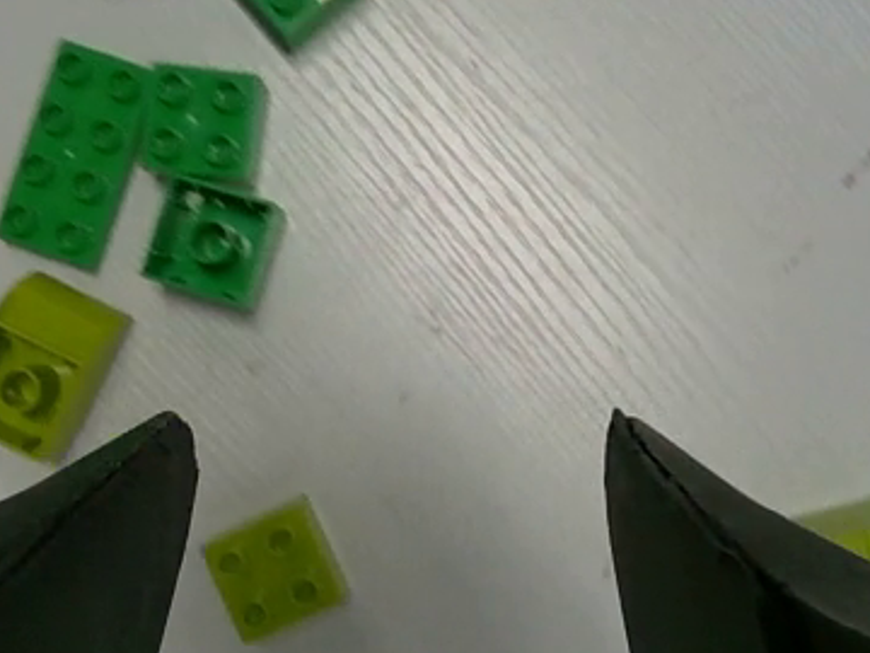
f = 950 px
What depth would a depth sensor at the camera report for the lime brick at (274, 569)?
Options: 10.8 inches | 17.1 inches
10.8 inches
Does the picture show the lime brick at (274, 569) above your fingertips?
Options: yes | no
no
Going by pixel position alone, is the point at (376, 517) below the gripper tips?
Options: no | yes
yes
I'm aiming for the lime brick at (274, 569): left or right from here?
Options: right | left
left
